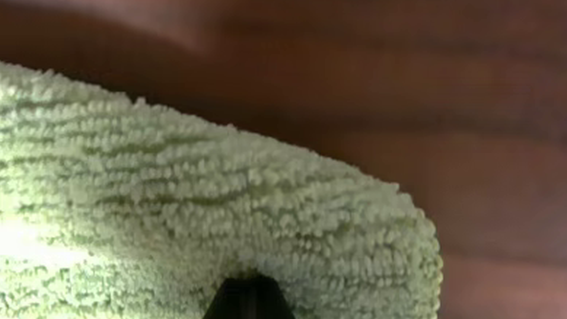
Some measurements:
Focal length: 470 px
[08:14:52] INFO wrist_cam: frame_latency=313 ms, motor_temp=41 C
How far is the cloth @ x=47, y=246 from where the picture was taken? (in inches) Roughly is fine. Answer in JSON. -> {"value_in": 4}
Along the viewing direction, how far away is pixel x=177, y=26? (in inches) Roughly is fine. Answer in JSON. -> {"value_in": 3}
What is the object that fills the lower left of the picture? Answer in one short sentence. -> It is a pale green terry cloth towel.
What depth would a depth sensor at the camera report for pixel x=309, y=174? (in inches) Roughly is fine. Answer in JSON. -> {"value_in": 3}
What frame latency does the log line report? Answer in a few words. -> 313 ms
So how far is pixel x=335, y=239 from the cloth @ x=47, y=246? (in inches) Roughly is fine. Answer in JSON. -> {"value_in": 2}
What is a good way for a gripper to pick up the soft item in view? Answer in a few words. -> Pinch a fold and lift gently
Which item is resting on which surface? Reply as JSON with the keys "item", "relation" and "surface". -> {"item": "towel", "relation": "on", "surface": "wooden surface"}
